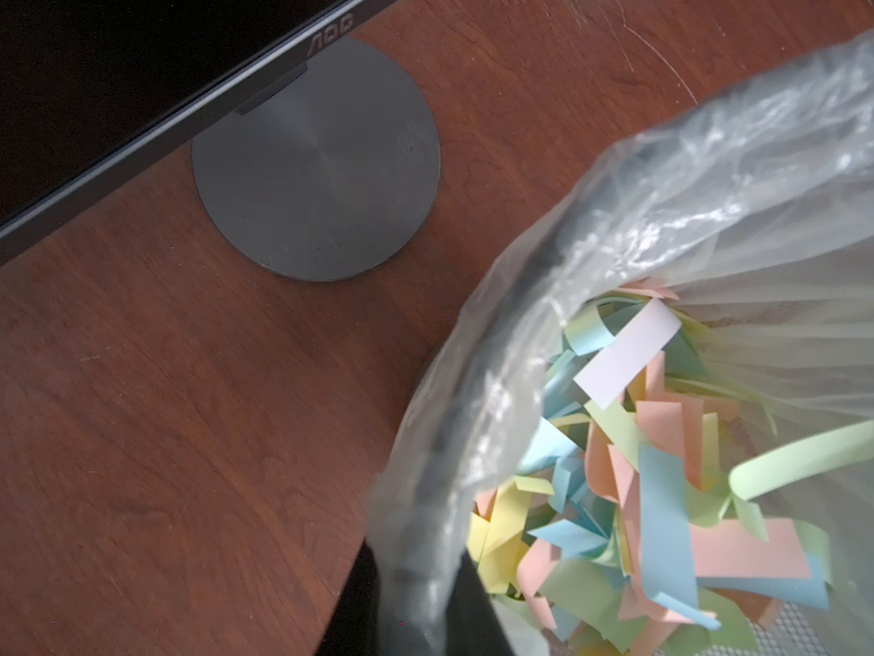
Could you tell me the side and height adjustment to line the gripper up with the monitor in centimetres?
11.0 cm to the left, 9.4 cm up.
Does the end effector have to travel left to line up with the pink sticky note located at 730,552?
No.
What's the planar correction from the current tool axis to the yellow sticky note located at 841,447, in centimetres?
16.7 cm to the right, 3.2 cm down.
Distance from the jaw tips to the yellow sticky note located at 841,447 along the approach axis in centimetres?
5.5 cm.
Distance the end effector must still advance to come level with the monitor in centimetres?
7.2 cm.
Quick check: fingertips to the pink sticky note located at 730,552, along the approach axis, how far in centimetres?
3.7 cm.
